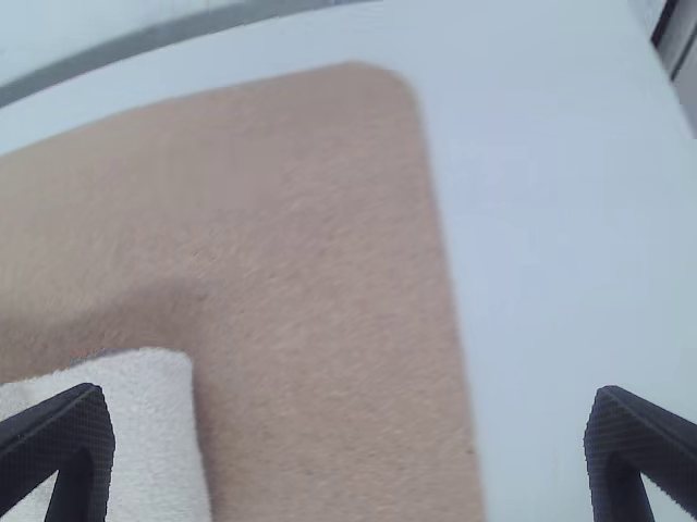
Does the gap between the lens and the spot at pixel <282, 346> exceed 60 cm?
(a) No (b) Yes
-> a
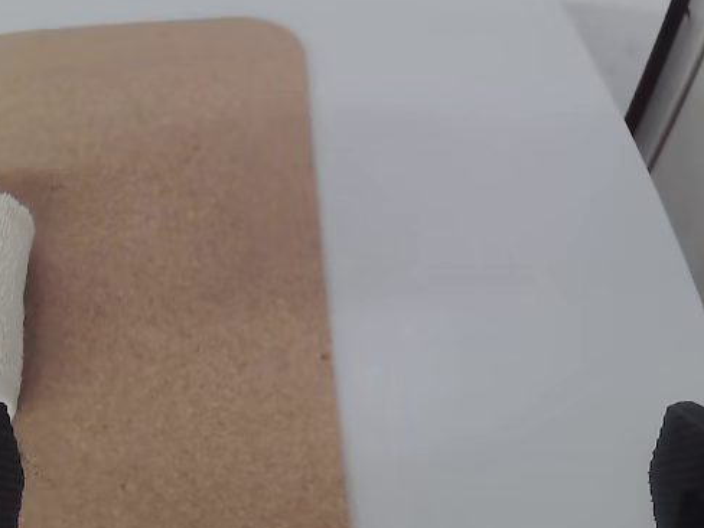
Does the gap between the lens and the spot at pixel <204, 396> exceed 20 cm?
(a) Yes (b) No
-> a
